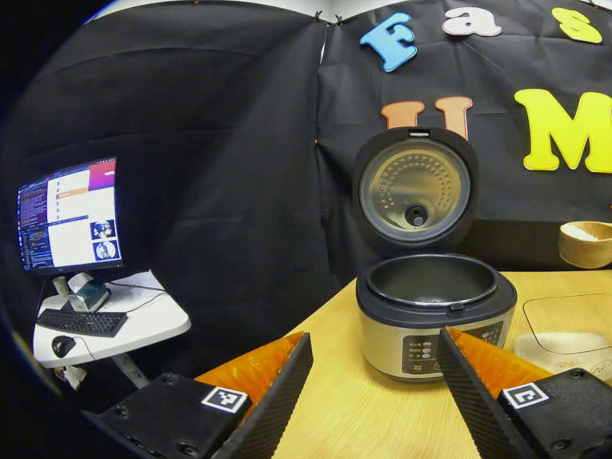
Depth reading at the spot at 305,204 (cm)? A rough figure will do. Don't use digits.
Ninety-six centimetres.
What distance separates the spot at 200,86 from the camera (cm)? A rough figure will do. Don't use digits.
Seventy-three centimetres.
is the spot at 320,420 more distant from the lens than the spot at 546,309
Answer yes or no.
No.
The spot at 519,315 — depth (cm)? A rough figure will do. Don't use digits.
Thirty-four centimetres.
